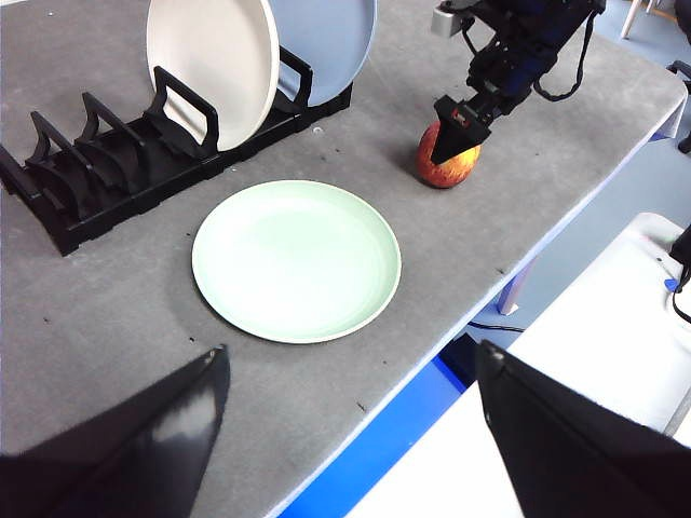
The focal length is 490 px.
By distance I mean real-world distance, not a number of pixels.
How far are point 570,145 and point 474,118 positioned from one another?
251 millimetres

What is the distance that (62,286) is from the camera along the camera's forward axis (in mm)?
448

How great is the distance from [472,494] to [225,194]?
381mm

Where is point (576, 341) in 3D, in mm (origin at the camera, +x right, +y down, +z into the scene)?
(219, 81, 485)

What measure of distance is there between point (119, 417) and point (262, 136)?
0.523 metres

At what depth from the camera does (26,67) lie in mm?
631

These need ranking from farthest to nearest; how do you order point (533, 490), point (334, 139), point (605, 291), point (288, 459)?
1. point (334, 139)
2. point (605, 291)
3. point (288, 459)
4. point (533, 490)

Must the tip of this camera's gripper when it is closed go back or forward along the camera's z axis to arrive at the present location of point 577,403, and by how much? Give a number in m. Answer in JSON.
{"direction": "back", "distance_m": 0.037}

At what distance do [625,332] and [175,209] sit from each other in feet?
1.576

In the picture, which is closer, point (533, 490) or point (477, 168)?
point (533, 490)

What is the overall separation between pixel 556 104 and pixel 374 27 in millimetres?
329

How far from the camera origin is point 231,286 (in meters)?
0.467

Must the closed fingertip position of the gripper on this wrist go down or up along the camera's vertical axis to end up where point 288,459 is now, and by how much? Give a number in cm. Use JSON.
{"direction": "down", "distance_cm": 12.9}

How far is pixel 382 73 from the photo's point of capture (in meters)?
0.725

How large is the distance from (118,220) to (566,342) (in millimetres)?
462

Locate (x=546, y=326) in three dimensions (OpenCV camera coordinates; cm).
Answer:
(19.3, 6.7, 49.3)

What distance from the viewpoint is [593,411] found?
92mm

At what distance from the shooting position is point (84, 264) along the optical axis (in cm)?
46.4

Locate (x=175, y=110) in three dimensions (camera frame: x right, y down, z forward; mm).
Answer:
(-211, -177, 583)

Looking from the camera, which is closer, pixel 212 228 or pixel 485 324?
pixel 212 228

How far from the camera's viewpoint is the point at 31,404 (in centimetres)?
38.3

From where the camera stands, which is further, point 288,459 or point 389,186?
point 389,186

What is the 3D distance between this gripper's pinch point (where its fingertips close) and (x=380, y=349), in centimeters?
32.4

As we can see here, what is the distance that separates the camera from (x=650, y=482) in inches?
2.70

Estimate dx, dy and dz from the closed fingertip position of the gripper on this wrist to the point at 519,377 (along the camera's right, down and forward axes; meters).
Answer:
(0.036, -0.001, -0.025)

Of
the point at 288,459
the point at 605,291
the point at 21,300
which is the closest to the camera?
the point at 288,459

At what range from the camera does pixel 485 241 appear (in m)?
0.549
